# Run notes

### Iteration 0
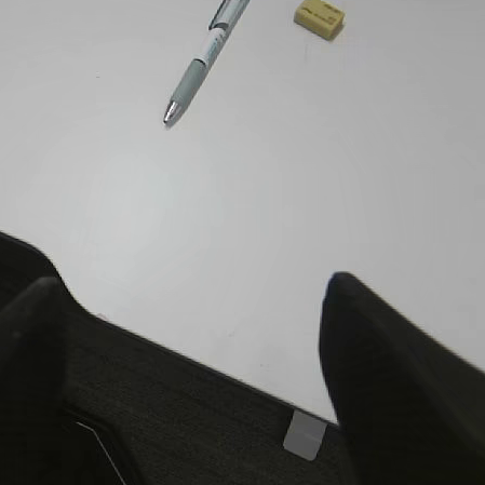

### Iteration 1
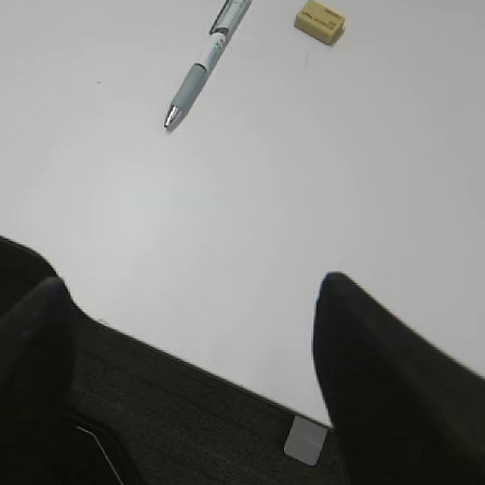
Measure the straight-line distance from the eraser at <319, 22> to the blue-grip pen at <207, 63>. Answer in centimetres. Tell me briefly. Roughly 9.1 centimeters.
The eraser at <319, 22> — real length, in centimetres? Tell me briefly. 3.6 centimeters, roughly.
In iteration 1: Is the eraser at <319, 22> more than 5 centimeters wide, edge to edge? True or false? False
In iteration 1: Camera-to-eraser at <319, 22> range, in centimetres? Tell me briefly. Roughly 39.7 centimeters from the viewpoint.
